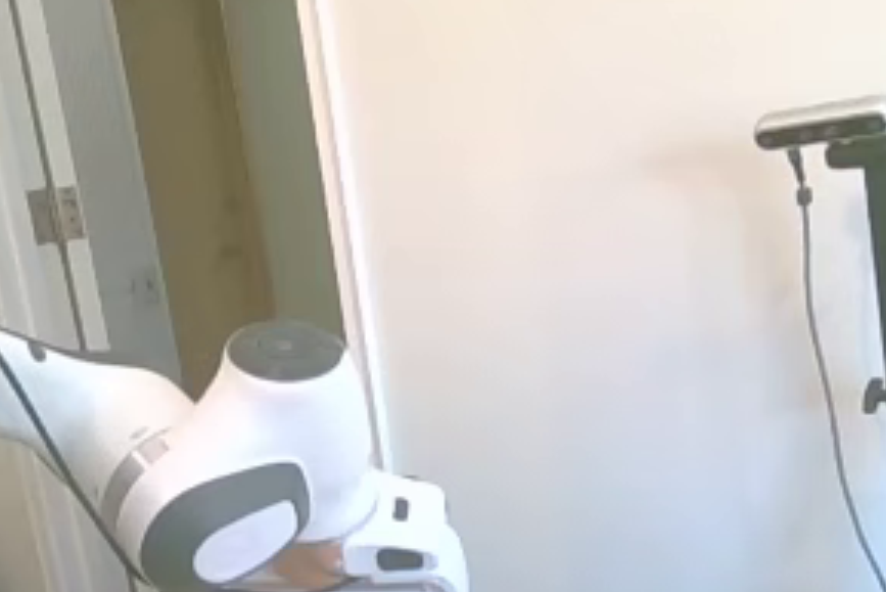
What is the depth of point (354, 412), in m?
0.740
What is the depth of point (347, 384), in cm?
72.9
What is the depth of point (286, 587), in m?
0.859
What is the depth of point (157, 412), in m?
0.732
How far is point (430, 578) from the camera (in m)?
0.828
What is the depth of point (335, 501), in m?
0.769
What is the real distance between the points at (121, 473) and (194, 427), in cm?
5.1
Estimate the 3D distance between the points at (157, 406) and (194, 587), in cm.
11.4
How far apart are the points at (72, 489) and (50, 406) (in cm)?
5.3
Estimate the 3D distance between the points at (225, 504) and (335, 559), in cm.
12.4
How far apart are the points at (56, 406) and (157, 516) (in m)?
0.112
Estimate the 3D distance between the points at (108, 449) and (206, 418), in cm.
6.6
